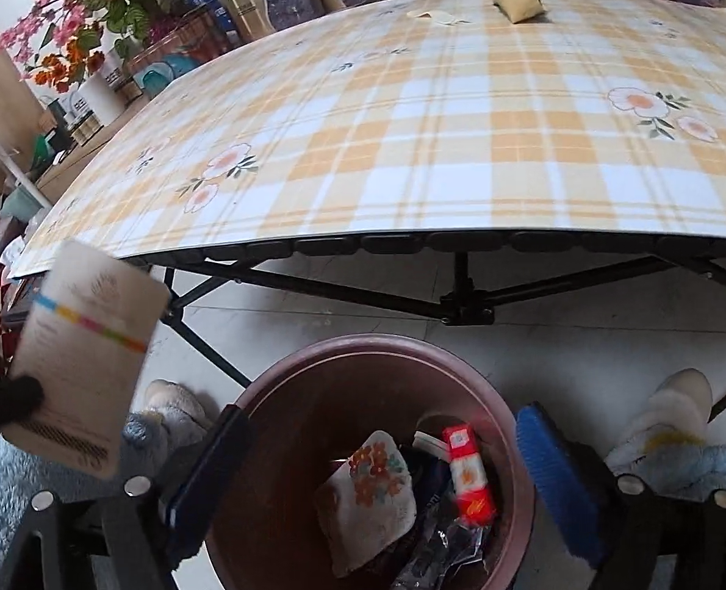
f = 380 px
- depth of the floral pouch at column 372, row 497: 0.317 metres.
- foreground pick, the white scrap at column 438, row 17 vs the checked table at column 445, row 161: The checked table.
- farther from lens, the silver wrapper at column 438, row 558 or the yellowish wrapper at column 517, row 1: The silver wrapper.
- depth to the red cigarette box at column 469, row 477: 0.299 metres.
- extra depth of the spot at column 525, row 579 over the bin at column 372, row 345: 0.077 metres.
- nearer item, the spot at column 429, row 185 vs the spot at column 596, row 233: The spot at column 596, row 233.
- the spot at column 577, row 16 depth: 0.263 metres.
